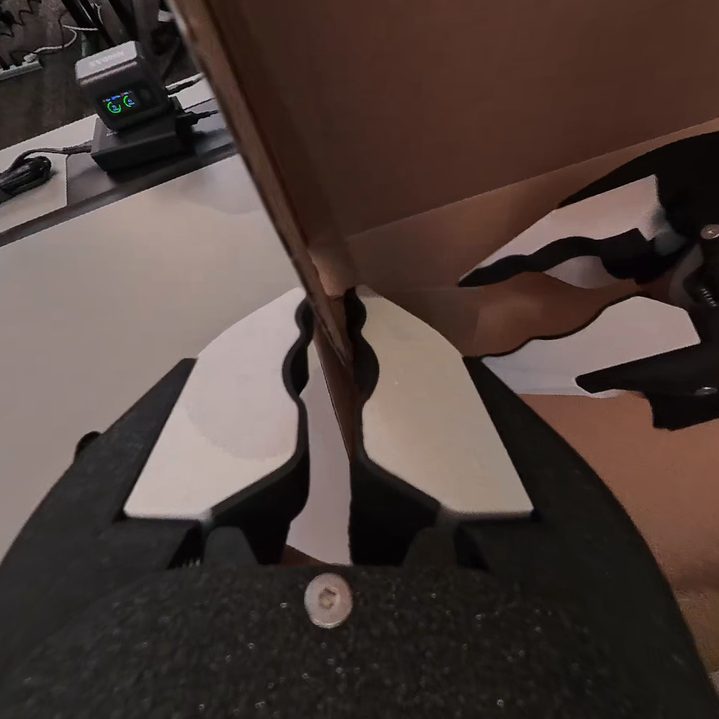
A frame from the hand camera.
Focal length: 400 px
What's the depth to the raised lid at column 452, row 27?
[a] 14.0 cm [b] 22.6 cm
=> a
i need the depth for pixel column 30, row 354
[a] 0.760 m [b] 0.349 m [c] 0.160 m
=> b
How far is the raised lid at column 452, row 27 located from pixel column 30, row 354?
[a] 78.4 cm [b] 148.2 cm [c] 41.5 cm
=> c
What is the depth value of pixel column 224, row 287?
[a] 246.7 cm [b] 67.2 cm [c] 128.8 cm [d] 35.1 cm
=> d
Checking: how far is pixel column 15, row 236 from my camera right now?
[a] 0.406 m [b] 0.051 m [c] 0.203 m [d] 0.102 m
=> a
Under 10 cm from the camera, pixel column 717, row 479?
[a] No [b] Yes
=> a
